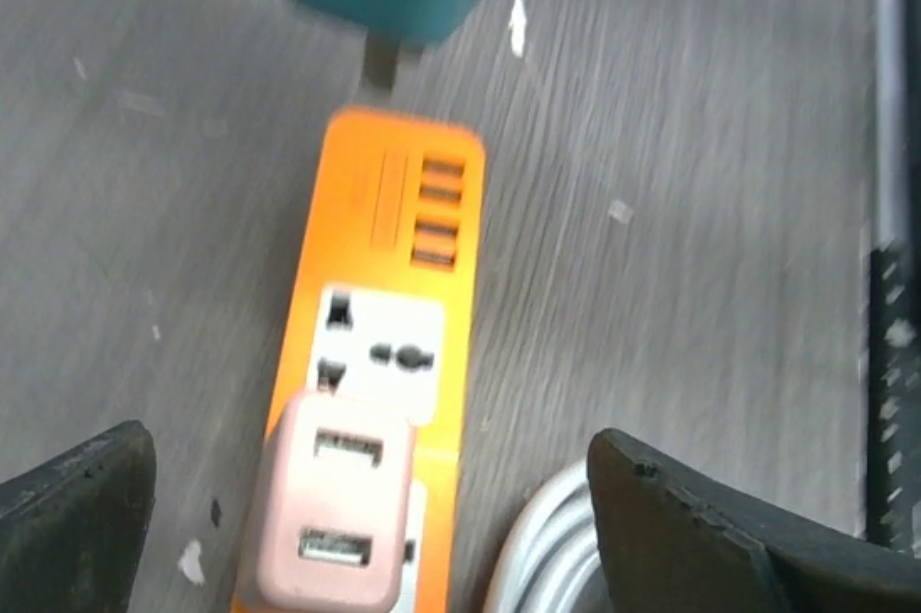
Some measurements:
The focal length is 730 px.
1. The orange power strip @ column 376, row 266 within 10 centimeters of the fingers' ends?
yes
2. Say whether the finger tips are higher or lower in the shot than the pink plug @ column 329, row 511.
higher
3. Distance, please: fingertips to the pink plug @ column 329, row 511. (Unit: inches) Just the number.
1.0
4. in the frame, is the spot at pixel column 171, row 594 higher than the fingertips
no
